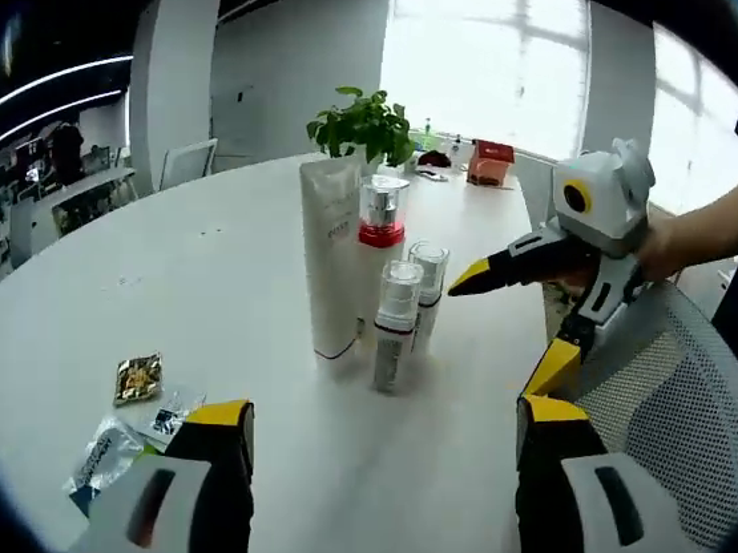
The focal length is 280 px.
Prompt: Depth reading at the red box seen at <491, 162> in cm?
Response: 105.7

Prompt: Depth reading at the tall white tube seen at <331, 255> in cm?
Response: 18.1

Prompt: Depth reading at the potted plant seen at <365, 122> in cm?
Response: 81.5

Prompt: Depth reading at the point at <486, 396> in cm?
Response: 23.6

Prompt: Depth reading at the white round table seen at <218, 262> in cm?
Response: 41.1

Prompt: Depth reading at the point at <317, 495> in cm?
Response: 15.3

